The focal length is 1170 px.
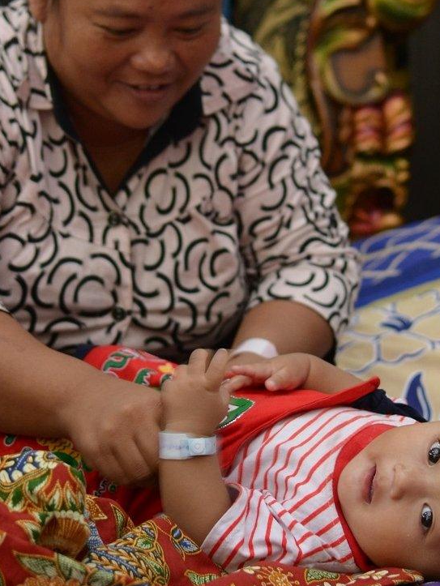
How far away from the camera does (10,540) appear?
36.5 inches

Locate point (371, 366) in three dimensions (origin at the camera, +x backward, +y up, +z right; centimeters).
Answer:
(-174, -11, 23)

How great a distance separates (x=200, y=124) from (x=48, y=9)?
0.24m

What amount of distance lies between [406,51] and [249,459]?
123cm

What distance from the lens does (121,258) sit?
1.41 m

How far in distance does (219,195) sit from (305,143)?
0.17 m

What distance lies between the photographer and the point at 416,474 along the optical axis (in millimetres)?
1113

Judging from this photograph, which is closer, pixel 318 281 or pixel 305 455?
pixel 305 455

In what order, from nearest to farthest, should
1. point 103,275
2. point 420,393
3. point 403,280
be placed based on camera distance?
point 103,275 → point 420,393 → point 403,280

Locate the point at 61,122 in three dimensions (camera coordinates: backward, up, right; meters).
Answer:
(-1.36, 0.20, -0.19)

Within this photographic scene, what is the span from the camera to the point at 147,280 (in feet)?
4.69

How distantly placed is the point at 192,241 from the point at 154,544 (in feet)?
1.66

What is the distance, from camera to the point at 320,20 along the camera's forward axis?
2.13 m

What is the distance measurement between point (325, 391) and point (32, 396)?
35cm

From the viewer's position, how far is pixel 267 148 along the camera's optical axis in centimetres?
149

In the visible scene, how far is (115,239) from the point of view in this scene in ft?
4.61

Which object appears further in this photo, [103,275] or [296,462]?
[103,275]

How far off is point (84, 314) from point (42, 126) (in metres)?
0.23

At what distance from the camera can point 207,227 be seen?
4.78 ft

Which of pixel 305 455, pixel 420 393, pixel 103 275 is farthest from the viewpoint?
pixel 420 393

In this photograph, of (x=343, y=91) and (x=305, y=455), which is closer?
(x=305, y=455)

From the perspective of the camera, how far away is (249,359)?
132 cm

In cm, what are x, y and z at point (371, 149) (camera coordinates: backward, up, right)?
(-215, 26, 28)
